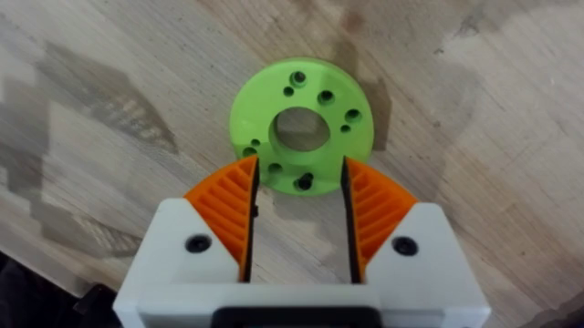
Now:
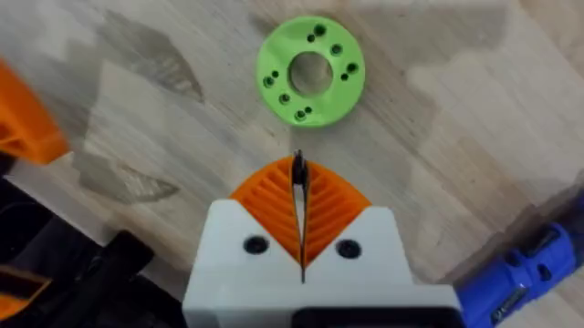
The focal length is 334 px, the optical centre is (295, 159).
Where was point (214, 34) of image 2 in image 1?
[185, 71]
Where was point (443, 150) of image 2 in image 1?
[486, 218]
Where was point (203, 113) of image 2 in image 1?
[178, 165]
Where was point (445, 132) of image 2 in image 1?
[490, 197]
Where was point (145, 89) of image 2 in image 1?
[105, 136]
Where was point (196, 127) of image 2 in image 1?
[171, 180]
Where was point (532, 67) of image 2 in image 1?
out of view
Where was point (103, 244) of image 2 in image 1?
[78, 296]
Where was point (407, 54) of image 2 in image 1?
[445, 100]
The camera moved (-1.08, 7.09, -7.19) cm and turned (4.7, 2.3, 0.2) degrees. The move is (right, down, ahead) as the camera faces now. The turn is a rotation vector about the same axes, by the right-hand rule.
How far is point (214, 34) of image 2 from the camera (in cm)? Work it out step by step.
In image 1: (185, 71)
Lens distortion: small
With the camera's turn undone = (185, 71) rotated by (-4.7, -2.3, -0.2) degrees = (172, 99)
Disparity in y = 99 - 34 = 65 px
Pixels from centre = 99 - 159 = -60 px
Depth = (focal length * move down - pixels from centre * move ahead) / disparity = (334 * 7.09 - (-60) * (-7.19)) / 65 = (2368.06 - 431.4) / 65 = 1936.66 / 65 = 29.8 cm
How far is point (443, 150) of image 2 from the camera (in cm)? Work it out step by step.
In image 1: (486, 218)
Lens distortion: small
With the camera's turn undone = (486, 218) rotated by (-4.7, -2.3, -0.2) degrees = (472, 244)
Disparity in y = 244 - 150 = 94 px
Pixels from centre = 244 - 159 = 85 px
Depth = (focal length * move down - pixels from centre * move ahead) / disparity = (334 * 7.09 - 85 * (-7.19)) / 94 = (2368.06 - (-611.15)) / 94 = 2979.21 / 94 = 31.7 cm
